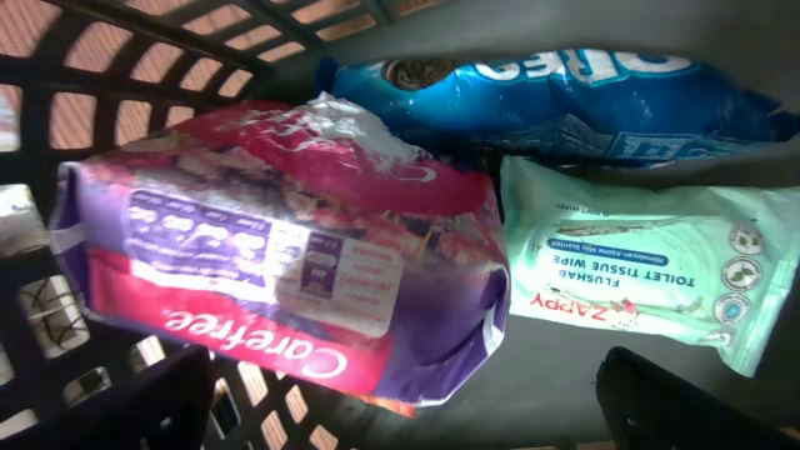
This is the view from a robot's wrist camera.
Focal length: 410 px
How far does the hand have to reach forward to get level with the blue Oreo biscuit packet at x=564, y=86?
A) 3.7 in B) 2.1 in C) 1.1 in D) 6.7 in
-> A
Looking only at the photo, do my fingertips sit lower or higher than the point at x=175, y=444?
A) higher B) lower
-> A
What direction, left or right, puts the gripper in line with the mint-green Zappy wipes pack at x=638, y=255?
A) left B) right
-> B
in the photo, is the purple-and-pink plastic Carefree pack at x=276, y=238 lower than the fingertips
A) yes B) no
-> B
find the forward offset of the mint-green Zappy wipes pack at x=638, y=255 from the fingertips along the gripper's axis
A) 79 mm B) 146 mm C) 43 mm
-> A
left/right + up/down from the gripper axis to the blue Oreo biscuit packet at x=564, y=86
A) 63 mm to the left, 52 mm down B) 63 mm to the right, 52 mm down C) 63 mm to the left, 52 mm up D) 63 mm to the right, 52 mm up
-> D
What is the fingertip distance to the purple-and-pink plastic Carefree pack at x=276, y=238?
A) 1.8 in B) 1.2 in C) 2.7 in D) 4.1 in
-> A
